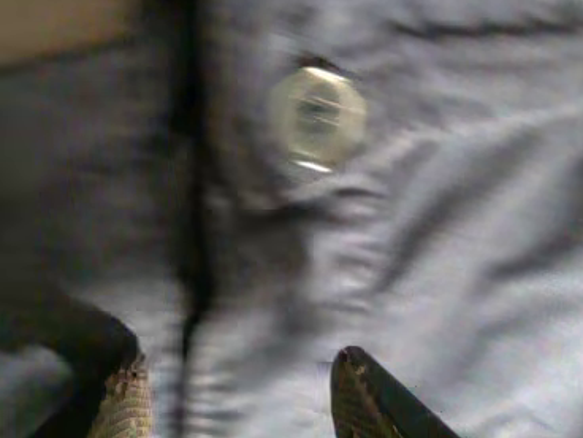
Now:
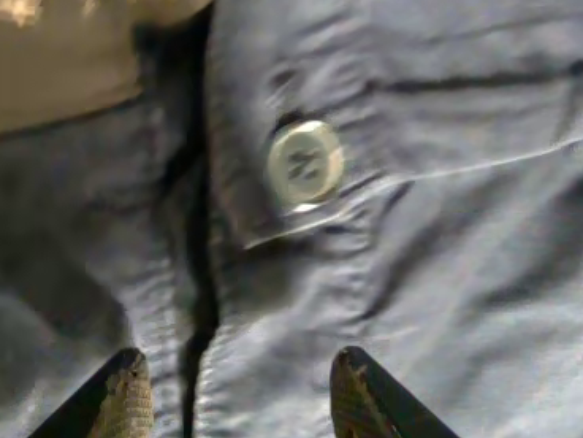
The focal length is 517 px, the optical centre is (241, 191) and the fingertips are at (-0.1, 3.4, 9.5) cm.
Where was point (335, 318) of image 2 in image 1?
[344, 289]
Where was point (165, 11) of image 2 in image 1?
out of view
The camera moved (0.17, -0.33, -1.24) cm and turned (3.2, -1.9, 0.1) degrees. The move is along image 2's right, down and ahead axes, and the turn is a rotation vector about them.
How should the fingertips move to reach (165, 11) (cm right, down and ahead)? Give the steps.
In image 1: out of view, so can't triangulate
Estimated depth ≈ 8.8 cm
Right of the camera = (x − centre x) × depth ÷ focal length = (165 − 241) × 8.8 ÷ 517 = -1.3 cm
Down from the camera = (y − centre y) × depth ÷ focal length = (11 − 191) × 8.8 ÷ 517 = -3.1 cm
Offset = (right, down, depth) − fingertips = (-1.3, -3.1, 8.8) − (-0.1, 3.4, 9.5) = (-1.2, -6.5, -0.7) cm
Would the fingertips close on that exact spot? no
